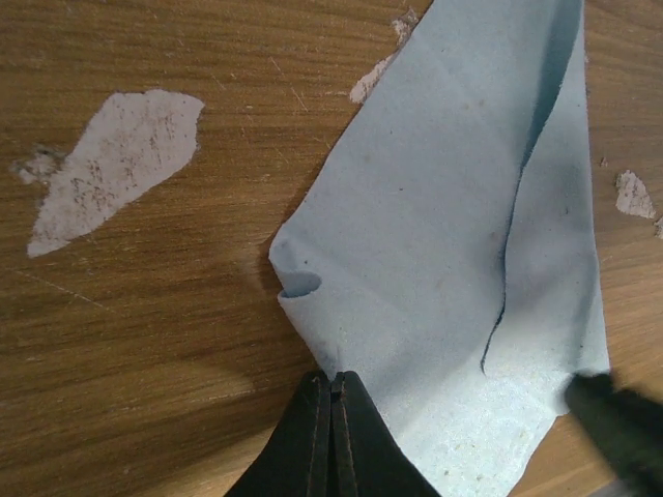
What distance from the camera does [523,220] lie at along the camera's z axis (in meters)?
0.11

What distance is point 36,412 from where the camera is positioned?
73 mm

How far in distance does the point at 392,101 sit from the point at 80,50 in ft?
0.19

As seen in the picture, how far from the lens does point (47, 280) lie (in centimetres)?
6.9

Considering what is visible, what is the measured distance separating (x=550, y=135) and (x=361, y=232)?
0.06 m

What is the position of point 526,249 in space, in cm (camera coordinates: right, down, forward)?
(5.7, -0.1, 11.8)

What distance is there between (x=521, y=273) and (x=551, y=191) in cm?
2.5

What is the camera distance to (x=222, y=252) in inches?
3.17

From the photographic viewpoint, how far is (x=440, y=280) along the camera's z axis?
0.11m

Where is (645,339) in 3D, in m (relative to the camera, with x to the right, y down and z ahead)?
(0.129, 0.035, 0.165)

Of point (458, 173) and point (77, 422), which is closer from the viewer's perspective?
point (77, 422)

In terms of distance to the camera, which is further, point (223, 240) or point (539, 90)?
point (539, 90)

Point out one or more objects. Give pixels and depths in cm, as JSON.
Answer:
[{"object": "tabletop", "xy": [134, 310], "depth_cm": 7.6}, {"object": "light-blue cloth", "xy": [445, 238], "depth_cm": 10.4}]

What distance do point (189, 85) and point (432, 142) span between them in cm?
5.4

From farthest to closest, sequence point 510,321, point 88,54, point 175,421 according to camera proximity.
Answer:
1. point 510,321
2. point 175,421
3. point 88,54

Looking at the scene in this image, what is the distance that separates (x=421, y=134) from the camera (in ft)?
0.30

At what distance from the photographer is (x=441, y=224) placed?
0.10 metres

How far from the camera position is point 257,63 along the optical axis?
7.4cm
